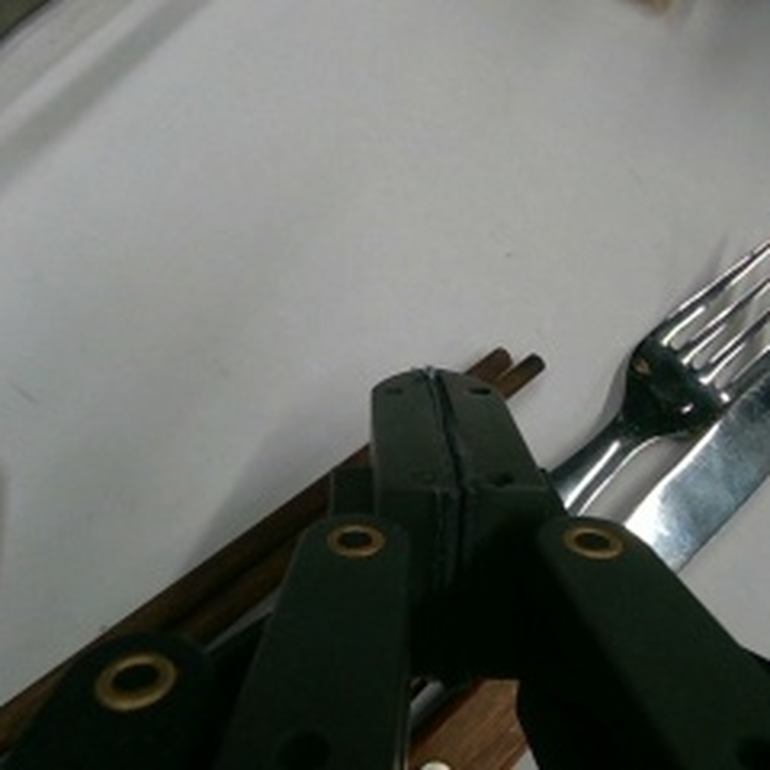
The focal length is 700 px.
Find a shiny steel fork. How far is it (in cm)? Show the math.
Location: (688, 373)
Endpoints: (659, 327), (730, 402)
Size in the image = √((730 - 659)² + (402 - 327)²) = 103 px
True size ≈ 2.2 cm
Distance from the camera = focal length × true size / size in the image = 700 × 2.2 / 103 = 15.0 cm
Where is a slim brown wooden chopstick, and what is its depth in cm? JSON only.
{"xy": [226, 585], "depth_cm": 12.1}
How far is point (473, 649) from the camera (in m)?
0.074
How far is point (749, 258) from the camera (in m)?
0.175
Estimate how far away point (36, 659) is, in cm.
11.2
